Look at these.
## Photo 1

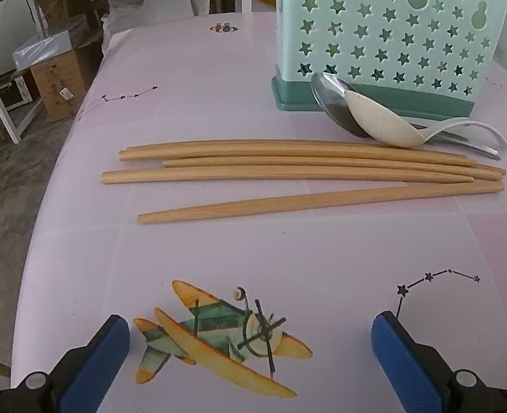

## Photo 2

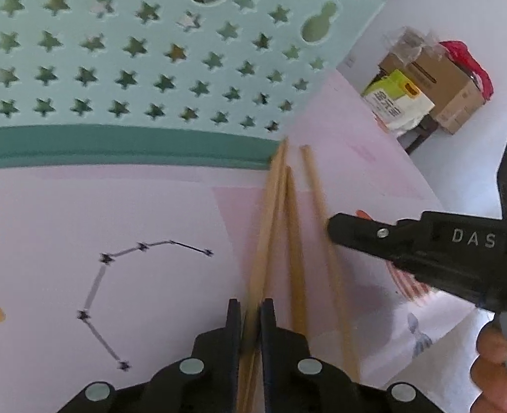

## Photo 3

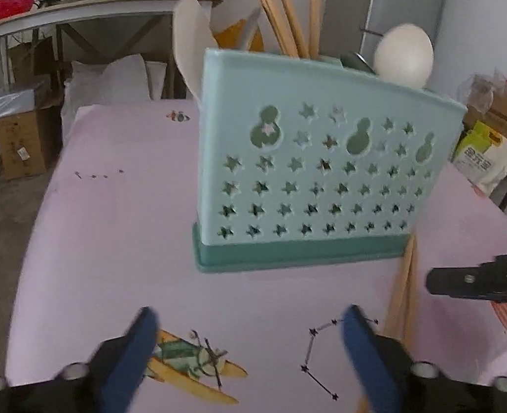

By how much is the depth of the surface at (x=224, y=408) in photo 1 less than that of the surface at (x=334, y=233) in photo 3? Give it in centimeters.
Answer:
12.8 cm
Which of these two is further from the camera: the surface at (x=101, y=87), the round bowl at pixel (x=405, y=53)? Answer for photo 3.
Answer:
The surface at (x=101, y=87)
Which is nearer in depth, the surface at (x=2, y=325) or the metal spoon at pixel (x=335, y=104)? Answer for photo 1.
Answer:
The metal spoon at pixel (x=335, y=104)
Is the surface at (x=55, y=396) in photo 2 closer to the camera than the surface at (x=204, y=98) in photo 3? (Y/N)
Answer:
Y
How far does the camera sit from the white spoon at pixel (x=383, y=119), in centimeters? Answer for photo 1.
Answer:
16.8 cm
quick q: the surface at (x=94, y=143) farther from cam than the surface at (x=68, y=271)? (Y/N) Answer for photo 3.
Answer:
Y
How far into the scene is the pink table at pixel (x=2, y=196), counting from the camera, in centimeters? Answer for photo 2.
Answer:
10.8 cm
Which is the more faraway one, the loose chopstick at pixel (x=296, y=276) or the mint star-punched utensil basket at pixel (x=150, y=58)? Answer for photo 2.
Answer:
The loose chopstick
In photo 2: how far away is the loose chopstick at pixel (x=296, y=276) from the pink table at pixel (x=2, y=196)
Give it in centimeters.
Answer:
15.5 cm
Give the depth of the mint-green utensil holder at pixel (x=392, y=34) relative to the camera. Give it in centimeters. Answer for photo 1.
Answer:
16.9 cm
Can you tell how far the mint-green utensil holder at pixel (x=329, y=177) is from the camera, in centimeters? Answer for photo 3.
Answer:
18.9 cm
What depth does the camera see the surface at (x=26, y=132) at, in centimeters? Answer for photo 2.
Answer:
11.1 cm
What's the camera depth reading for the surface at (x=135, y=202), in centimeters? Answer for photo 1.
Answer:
16.0 cm
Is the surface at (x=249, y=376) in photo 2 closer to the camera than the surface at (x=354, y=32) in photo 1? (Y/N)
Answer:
Y
